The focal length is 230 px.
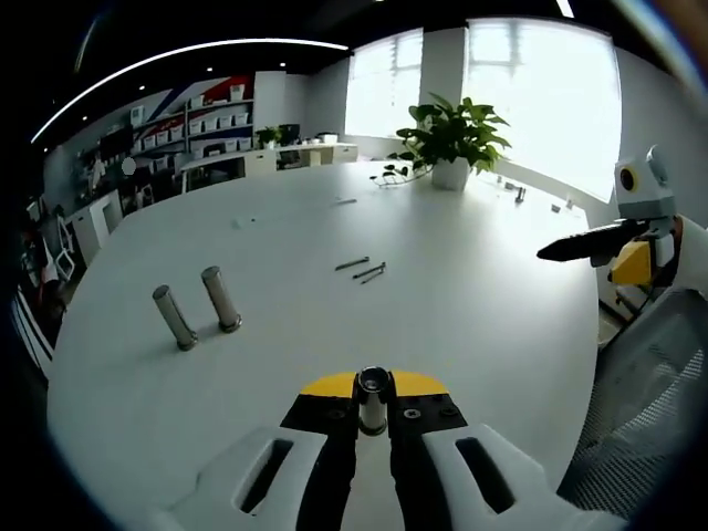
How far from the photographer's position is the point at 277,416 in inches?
5.34

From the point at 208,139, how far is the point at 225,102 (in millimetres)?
872

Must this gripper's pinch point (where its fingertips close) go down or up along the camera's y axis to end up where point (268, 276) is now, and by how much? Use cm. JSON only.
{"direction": "up", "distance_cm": 5.1}

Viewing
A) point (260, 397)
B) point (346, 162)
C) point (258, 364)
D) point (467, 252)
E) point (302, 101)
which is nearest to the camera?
point (260, 397)

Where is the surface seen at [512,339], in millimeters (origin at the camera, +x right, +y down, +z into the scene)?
(153, 74, 208)

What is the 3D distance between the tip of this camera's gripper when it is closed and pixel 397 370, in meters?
0.073

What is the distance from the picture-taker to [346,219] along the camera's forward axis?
0.449 meters

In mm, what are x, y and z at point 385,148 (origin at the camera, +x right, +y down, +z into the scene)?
(255, -1857, 3253)

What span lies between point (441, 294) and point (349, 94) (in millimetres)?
4543

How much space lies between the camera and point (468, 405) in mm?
151

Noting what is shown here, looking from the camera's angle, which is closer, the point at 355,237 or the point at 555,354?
the point at 555,354

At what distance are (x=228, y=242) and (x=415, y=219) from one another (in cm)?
36.4

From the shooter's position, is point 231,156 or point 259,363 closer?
point 259,363

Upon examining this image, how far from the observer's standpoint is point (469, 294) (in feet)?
0.889

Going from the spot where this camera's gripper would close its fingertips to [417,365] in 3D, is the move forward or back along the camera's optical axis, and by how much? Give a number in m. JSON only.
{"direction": "forward", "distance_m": 0.069}

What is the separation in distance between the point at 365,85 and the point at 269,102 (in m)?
2.368

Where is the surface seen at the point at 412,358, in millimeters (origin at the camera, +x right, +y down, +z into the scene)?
(37, 77, 190)

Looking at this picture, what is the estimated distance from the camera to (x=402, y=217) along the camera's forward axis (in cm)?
47.7

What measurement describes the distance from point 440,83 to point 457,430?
3.120 m

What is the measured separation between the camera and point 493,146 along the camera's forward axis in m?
0.714

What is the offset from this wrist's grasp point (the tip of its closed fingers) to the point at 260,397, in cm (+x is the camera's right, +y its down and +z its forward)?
(-8.6, 3.9, 3.1)

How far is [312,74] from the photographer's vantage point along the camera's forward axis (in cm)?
397.0

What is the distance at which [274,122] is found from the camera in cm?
418.9

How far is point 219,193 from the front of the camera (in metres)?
0.642

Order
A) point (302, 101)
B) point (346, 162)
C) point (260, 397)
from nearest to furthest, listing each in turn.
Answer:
point (260, 397) < point (346, 162) < point (302, 101)

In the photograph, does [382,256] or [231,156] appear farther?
[231,156]

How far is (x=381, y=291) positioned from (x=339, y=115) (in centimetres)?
468.3
